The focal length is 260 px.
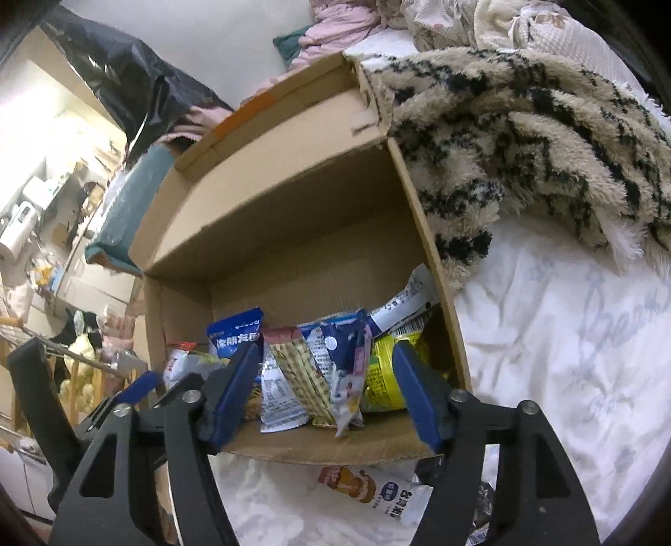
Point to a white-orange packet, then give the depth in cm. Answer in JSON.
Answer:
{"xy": [369, 492], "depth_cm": 16.0}

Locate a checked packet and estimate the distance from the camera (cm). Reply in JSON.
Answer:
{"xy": [292, 369], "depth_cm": 17.4}

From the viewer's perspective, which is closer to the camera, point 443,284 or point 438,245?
point 443,284

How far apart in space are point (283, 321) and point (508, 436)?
0.24 meters

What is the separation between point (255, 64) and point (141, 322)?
2.10 meters

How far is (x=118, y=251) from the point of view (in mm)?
434

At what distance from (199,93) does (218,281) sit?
0.81 meters

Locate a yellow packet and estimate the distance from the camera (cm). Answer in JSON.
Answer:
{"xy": [385, 374], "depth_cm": 16.0}

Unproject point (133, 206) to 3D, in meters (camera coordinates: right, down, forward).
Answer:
(-0.474, -0.182, 0.493)

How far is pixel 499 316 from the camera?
0.607 feet

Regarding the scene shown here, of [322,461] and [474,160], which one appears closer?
[322,461]

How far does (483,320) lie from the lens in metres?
0.19

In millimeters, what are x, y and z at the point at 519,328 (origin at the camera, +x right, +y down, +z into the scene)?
(157, 40, 164)

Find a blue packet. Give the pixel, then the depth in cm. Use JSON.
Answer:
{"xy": [237, 332], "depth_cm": 24.4}

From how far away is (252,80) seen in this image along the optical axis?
110.6 centimetres

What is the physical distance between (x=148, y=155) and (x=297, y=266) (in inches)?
27.97

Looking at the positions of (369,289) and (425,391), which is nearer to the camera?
(425,391)

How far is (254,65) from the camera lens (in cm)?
103.4

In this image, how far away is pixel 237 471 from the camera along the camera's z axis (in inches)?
9.47

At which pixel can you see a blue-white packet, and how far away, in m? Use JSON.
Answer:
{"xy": [339, 347], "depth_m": 0.167}

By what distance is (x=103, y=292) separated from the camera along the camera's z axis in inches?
71.71

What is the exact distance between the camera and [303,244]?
27.3cm
